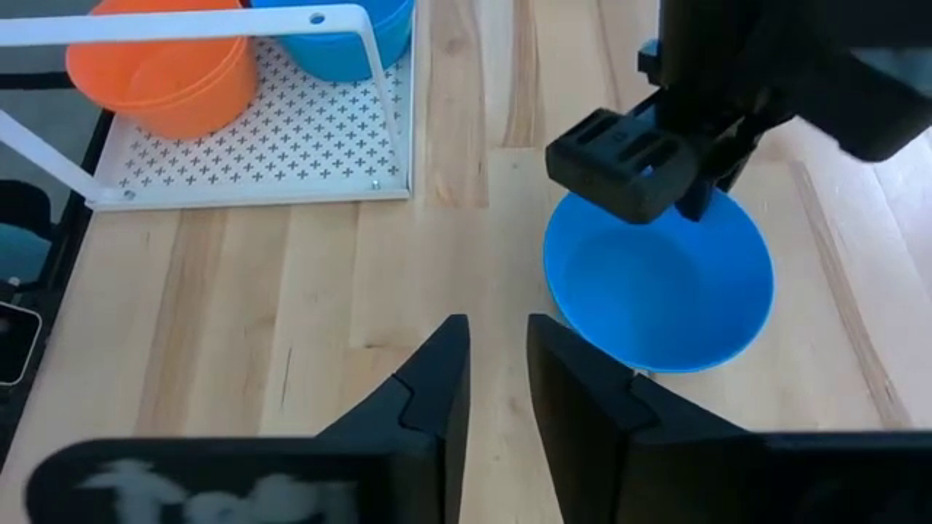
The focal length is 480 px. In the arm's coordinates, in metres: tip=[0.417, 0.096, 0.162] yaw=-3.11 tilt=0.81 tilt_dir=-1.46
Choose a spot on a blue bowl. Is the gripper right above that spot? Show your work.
Blue bowl: pixel (661, 284)
Going straight down, the gripper lands at: (509, 426)
Offset right in the image ~ 0.097 m
Offset up in the image ~ 0.082 m
Image right, in the arm's axes = (cos(yaw), sin(yaw)) = (cos(-3.11), sin(-3.11)) = (-1.000, -0.032)
Image up, in the arm's axes = (-sin(yaw), cos(yaw)) = (0.032, -1.000)
Move = offset right * image right + offset up * image up = 0.097 * (-1.000, -0.032) + 0.082 * (0.032, -1.000) = (-0.094, -0.085) m
Goal = tip + move = (0.417, 0.096) + (-0.094, -0.085) = (0.323, 0.011) m
Distance to move = sqrt((-0.094)**2 + (-0.085)**2) = 0.127 m
Lined up (within 0.02 m)? 0.127 >= 0.02, so no
